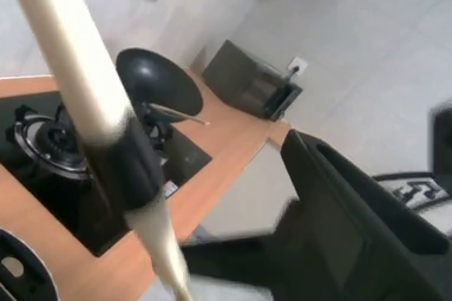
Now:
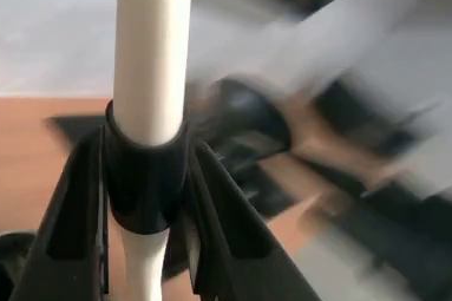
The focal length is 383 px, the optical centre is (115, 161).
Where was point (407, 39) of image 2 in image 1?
[273, 10]
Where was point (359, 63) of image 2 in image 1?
[237, 34]
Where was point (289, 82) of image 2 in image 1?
[180, 55]
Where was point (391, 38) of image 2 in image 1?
[260, 10]
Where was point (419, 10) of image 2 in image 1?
out of view
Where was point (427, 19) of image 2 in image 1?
out of view
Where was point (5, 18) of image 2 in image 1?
out of view
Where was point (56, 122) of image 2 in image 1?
out of view
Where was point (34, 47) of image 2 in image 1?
out of view
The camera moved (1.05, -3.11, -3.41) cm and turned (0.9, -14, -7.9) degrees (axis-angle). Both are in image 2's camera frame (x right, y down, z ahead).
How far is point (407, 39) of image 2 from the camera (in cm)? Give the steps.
Same point in image 1: (273, 10)
Lens distortion: too large to triangulate
Depth ≈ 150.6 cm
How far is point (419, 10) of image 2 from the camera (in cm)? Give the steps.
Same point in image 1: out of view, so can't triangulate
Depth ≈ 144.9 cm
